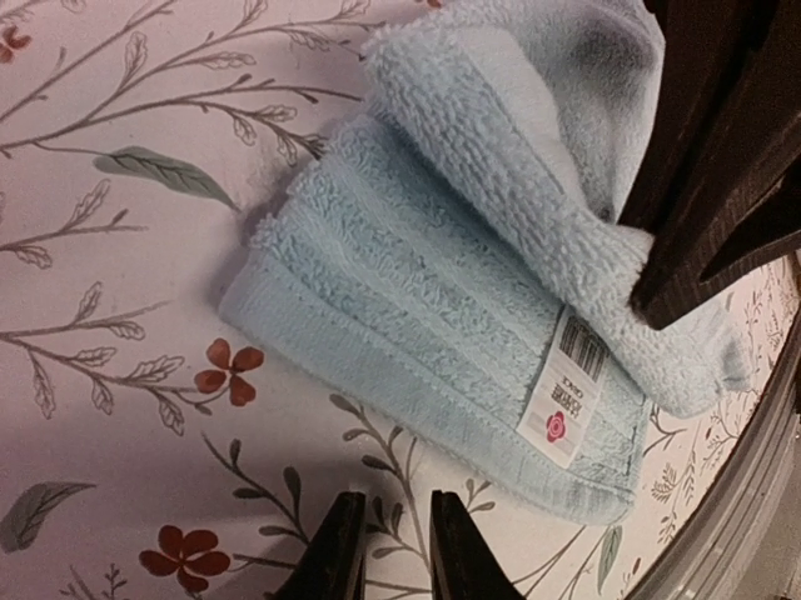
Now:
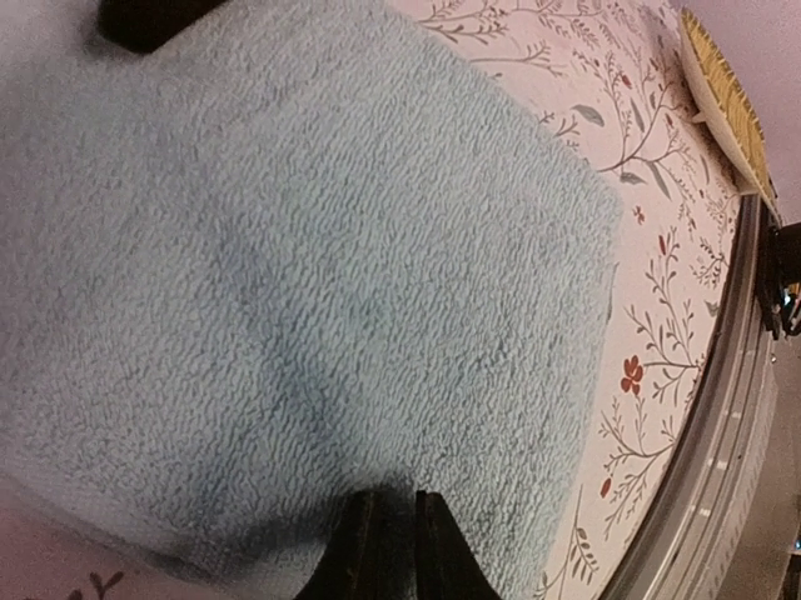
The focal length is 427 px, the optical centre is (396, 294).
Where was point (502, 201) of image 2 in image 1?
hidden
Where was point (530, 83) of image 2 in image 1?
hidden
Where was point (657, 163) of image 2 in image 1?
hidden
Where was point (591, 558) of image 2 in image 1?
[692, 483]
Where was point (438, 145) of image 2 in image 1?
hidden
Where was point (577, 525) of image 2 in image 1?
[694, 448]
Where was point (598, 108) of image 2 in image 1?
hidden
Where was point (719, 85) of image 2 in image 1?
out of view
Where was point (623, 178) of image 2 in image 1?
hidden
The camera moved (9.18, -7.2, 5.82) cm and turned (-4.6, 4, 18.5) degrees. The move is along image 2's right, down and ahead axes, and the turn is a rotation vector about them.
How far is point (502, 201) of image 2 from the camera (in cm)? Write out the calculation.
Same point in image 1: hidden, so can't triangulate
Estimated depth ≈ 12.3 cm
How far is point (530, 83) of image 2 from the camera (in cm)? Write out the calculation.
Same point in image 1: hidden, so can't triangulate
Estimated depth ≈ 16.2 cm
